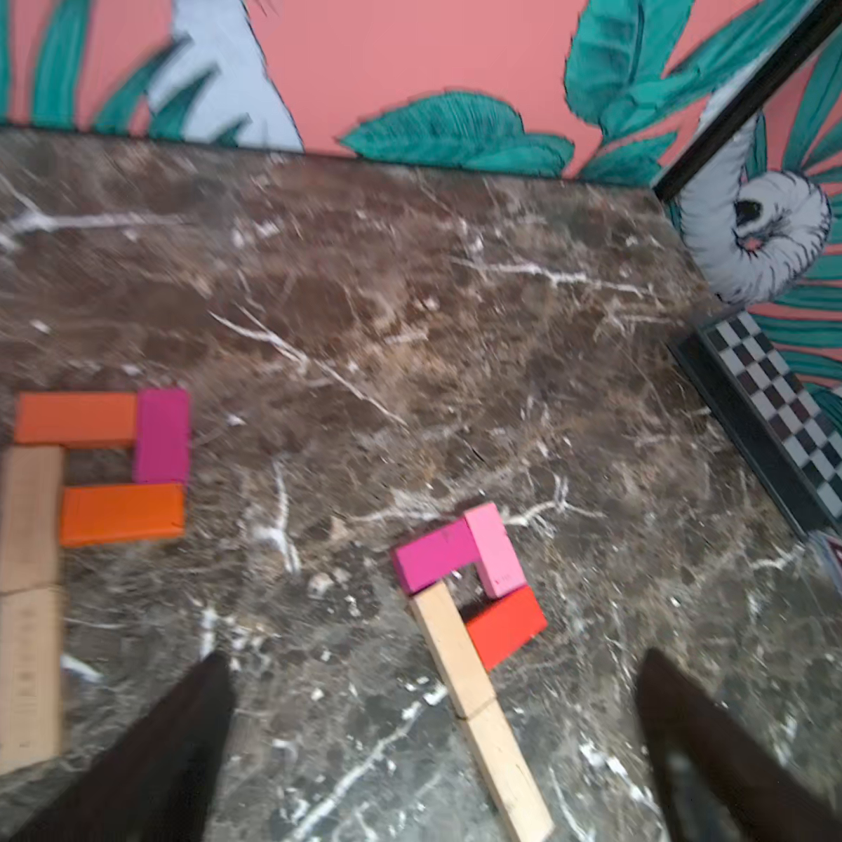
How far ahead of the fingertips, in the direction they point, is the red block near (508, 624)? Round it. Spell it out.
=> Seventeen centimetres.
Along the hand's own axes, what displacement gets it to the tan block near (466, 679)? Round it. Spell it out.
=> Right two centimetres, then down twenty centimetres, then forward fourteen centimetres.
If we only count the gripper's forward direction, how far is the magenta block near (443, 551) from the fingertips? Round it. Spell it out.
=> Twenty centimetres.
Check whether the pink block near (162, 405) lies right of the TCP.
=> No.
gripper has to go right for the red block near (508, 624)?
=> Yes.
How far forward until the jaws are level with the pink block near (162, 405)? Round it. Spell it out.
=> Twenty-one centimetres.
